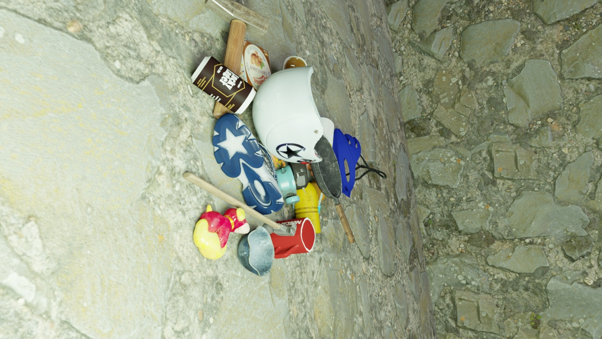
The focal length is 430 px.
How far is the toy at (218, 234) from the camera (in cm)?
88.7
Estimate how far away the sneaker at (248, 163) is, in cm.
102.7
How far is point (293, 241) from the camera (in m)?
1.06
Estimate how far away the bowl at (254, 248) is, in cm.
98.1
